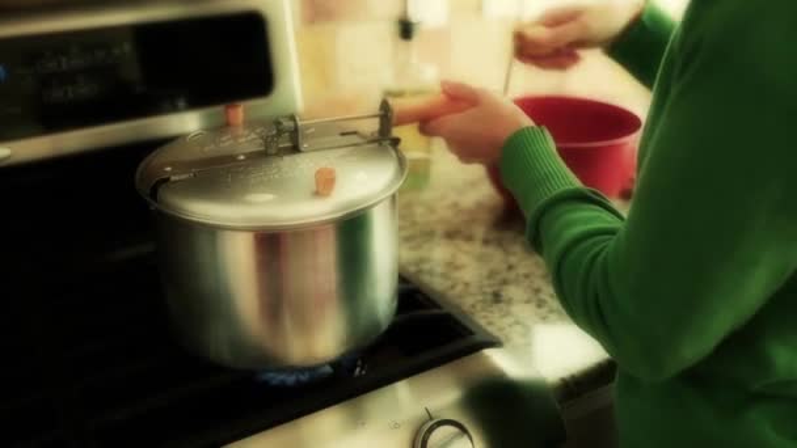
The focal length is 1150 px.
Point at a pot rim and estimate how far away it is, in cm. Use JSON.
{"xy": [296, 223], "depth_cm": 102.3}
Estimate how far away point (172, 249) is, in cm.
107.3
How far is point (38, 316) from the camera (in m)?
1.21
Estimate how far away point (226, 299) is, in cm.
106.0
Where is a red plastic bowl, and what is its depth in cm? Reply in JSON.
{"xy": [585, 140], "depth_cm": 160.9}
